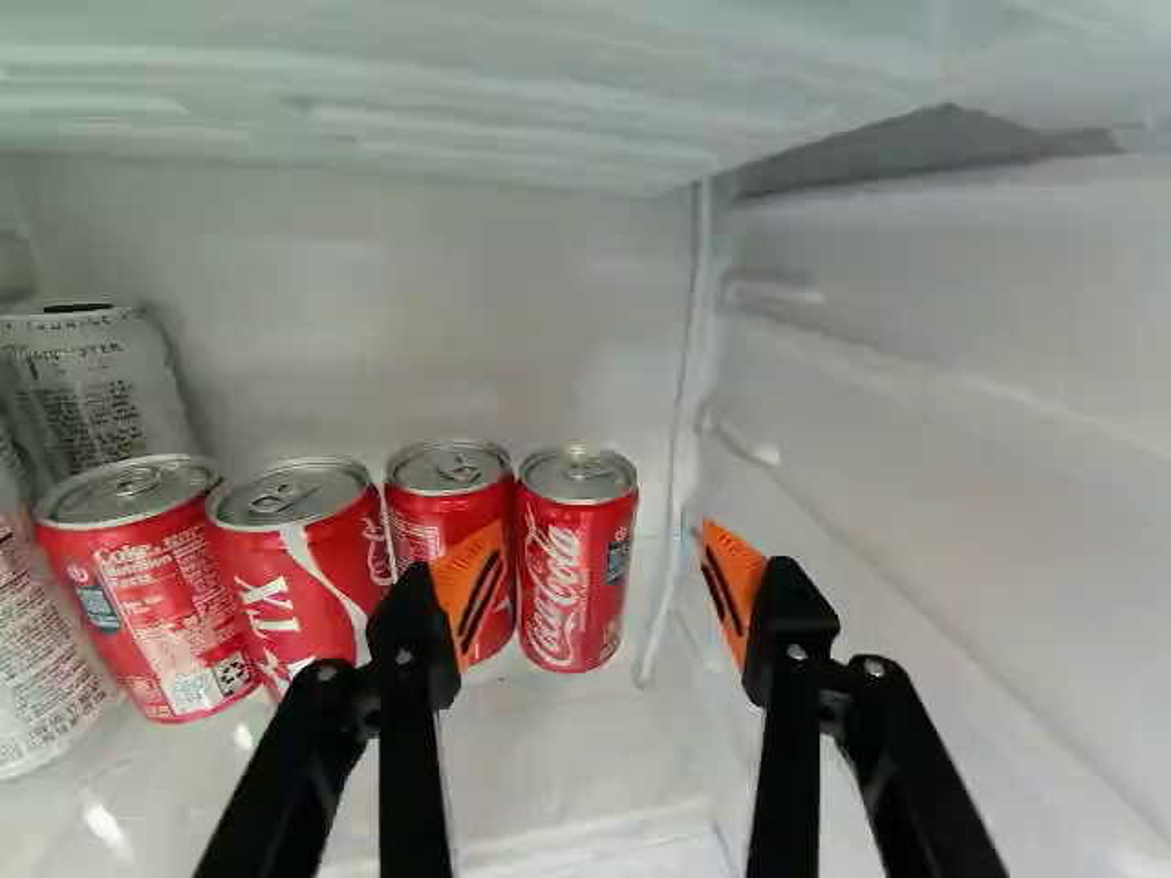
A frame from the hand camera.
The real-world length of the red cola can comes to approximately 113 mm.
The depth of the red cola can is 190 mm.
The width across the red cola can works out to 51 mm.
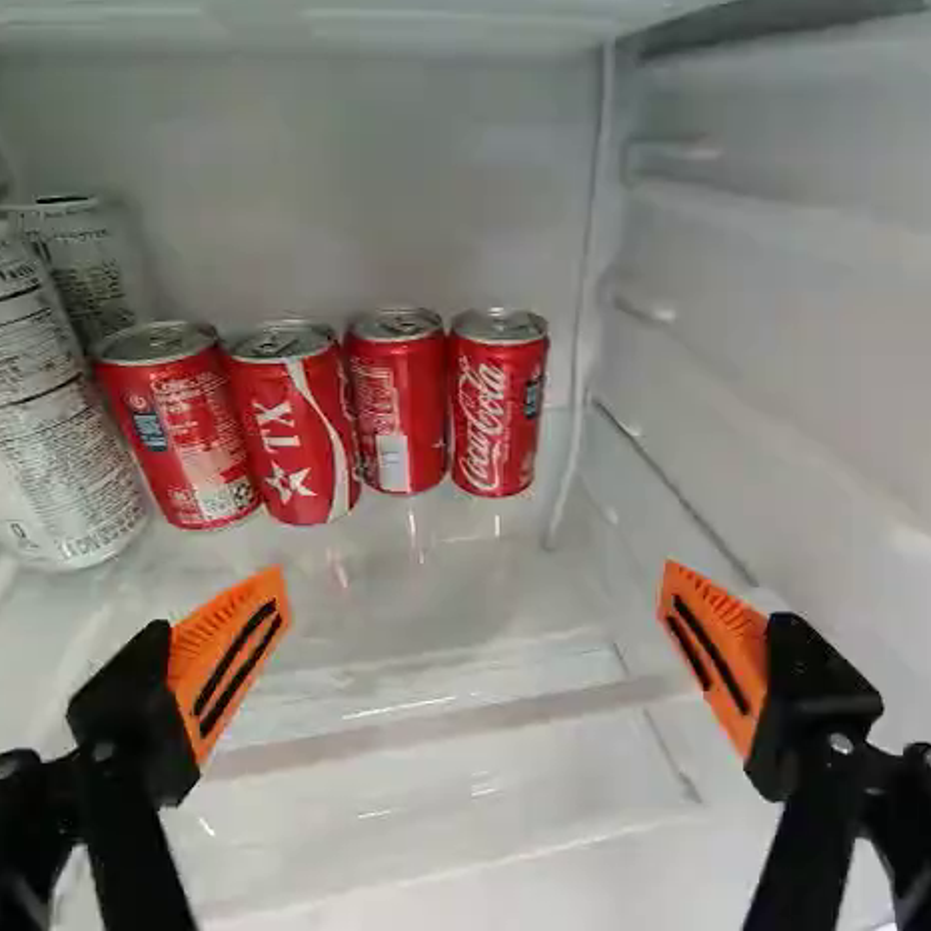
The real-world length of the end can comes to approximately 113 mm.
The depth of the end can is 261 mm.
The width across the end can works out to 52 mm.
